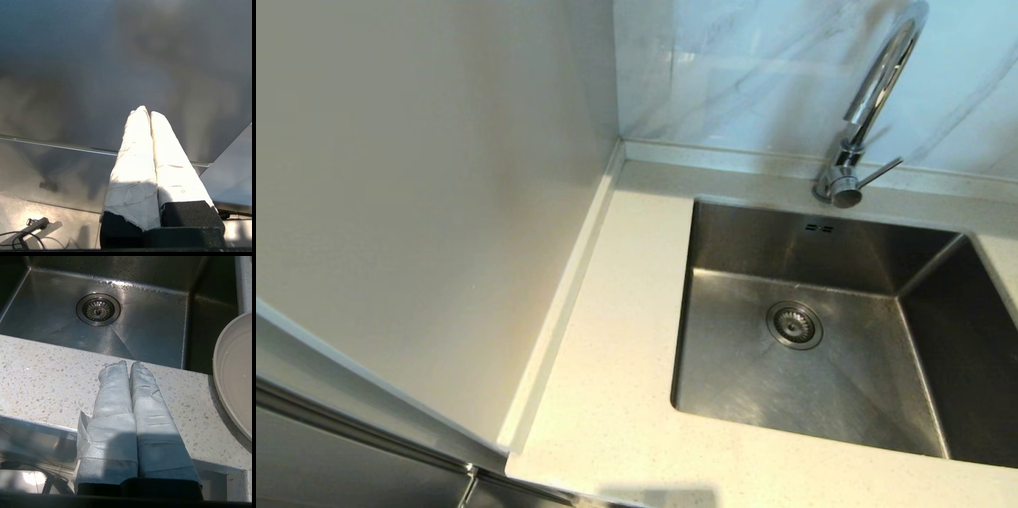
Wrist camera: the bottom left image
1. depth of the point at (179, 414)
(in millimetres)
around 242 millimetres
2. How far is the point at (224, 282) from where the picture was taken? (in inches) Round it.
around 16 inches
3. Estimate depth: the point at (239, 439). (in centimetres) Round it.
around 24 centimetres
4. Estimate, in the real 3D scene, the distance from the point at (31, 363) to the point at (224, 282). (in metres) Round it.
around 0.36 metres
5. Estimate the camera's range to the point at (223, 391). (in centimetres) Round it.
around 24 centimetres
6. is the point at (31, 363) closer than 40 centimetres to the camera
yes
